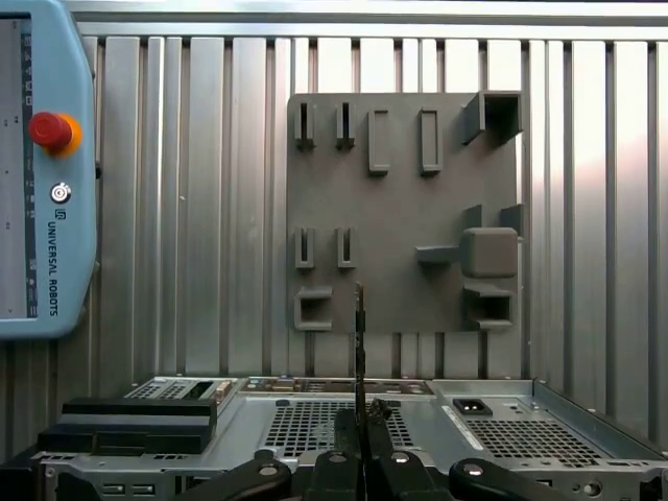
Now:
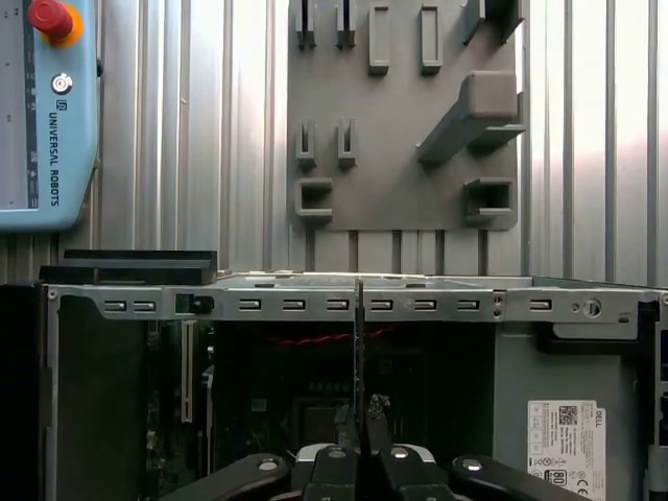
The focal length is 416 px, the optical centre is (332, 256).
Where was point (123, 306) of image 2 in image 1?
[122, 489]
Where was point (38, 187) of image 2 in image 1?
[36, 295]
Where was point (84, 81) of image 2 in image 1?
[82, 191]
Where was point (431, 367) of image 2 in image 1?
hidden
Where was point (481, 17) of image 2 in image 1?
[482, 128]
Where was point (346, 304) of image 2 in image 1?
hidden
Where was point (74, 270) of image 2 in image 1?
[73, 438]
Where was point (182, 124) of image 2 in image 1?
[180, 224]
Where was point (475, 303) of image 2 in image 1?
hidden
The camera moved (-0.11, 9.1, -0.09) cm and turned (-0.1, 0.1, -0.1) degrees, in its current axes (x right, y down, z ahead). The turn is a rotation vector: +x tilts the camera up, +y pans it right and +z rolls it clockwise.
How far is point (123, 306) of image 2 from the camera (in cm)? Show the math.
In image 1: (122, 489)
Lens distortion: small
Corrected for the turn = (122, 489) rotated by (0.1, -0.1, 0.1) degrees = (121, 488)
Parallax in y = 488 - 306 = 182 px
Pixels from centre = 488 - 256 = 232 px
Depth = (focal length × move down - pixels from centre × move ahead) / parallax = (416 × 9.1 - 232 × (-0.09)) / 182 = (3785.6 - (-20.88)) / 182 = 3806.48 / 182 = 20.9 cm
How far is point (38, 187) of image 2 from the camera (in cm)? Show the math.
In image 1: (36, 295)
Lens distortion: small
Corrected for the turn = (36, 295) rotated by (0.1, -0.1, 0.1) degrees = (35, 294)
Parallax in y = 294 - 187 = 107 px
Pixels from centre = 294 - 256 = 38 px
Depth = (focal length × move down - pixels from centre × move ahead) / parallax = (416 × 9.1 - 38 × (-0.09)) / 107 = (3785.6 - (-3.42)) / 107 = 3789.02 / 107 = 35.4 cm
